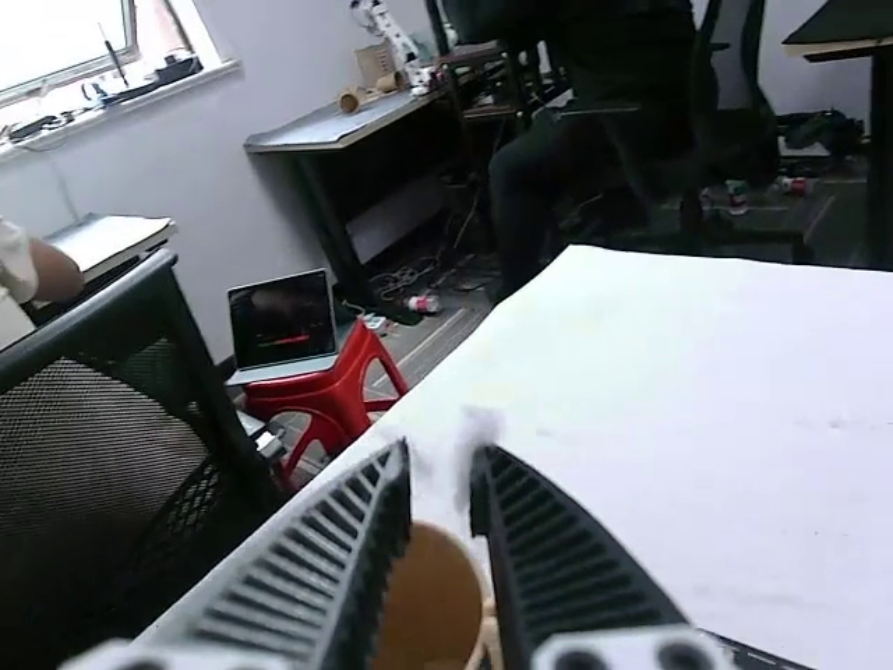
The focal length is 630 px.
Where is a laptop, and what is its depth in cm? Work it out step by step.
Pixel: (286, 334)
Edge pixels: (233, 335), (334, 318)
Size in pixels = √((334 − 233)² + (335 − 318)²) = 102 px
Physical size ≈ 24.0 cm
Depth = focal length × physical size / size in pixels = 630 × 24.0 / 102 = 148.2 cm
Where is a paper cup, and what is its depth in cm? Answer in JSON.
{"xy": [438, 624], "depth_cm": 24.4}
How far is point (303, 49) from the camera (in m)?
2.28
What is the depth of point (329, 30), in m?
2.34
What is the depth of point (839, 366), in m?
0.48
